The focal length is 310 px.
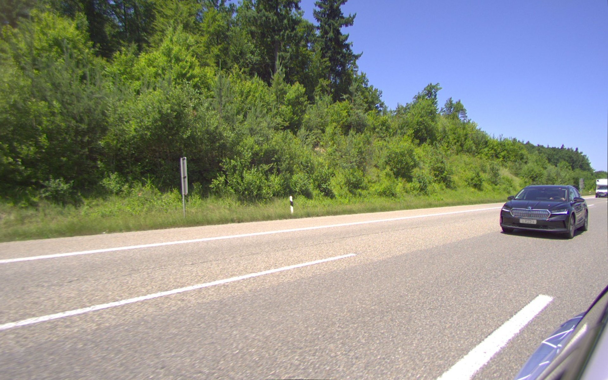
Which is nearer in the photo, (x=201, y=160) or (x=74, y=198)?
(x=74, y=198)

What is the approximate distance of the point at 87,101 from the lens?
13603 millimetres

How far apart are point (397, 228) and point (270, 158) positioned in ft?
36.0

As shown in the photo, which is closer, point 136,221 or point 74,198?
point 136,221

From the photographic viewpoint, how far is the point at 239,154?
1900 cm

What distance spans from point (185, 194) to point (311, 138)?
50.3ft

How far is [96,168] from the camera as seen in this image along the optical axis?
14414 mm

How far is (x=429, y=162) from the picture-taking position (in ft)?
124

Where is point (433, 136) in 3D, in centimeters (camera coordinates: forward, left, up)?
(5082, -2165, 779)

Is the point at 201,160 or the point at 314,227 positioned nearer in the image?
the point at 314,227

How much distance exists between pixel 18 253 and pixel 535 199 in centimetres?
1413

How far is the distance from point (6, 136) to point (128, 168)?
4.51m

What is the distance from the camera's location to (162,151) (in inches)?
653

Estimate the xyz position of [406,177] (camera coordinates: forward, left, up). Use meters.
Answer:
(31.45, -10.64, 0.84)

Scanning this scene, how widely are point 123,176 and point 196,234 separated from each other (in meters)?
7.94

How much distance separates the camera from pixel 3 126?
40.7 feet

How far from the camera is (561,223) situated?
9355mm

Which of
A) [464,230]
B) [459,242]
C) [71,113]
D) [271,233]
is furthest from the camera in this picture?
[71,113]

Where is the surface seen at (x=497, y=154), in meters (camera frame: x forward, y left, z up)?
(69.93, -43.93, 6.93)

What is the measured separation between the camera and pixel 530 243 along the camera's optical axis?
27.6 ft

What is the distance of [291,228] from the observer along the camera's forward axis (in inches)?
436

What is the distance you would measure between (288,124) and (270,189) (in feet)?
32.8

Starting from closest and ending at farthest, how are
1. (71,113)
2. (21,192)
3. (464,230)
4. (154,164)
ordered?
(464,230) → (21,192) → (71,113) → (154,164)
